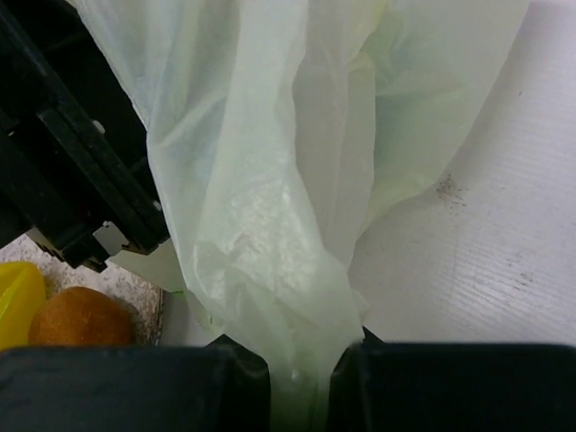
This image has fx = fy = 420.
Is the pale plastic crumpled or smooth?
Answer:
Crumpled
How much distance lies between point (530, 155) and the orange fruit located at (78, 319), point to point? Use centimeters. Tell me briefly.
Answer:
roughly 27.1 centimeters
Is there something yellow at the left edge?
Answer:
Yes, part of a bright yellow object is visible at the left edge.
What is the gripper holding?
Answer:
It is holding a thin, pale, translucent plastic bag.
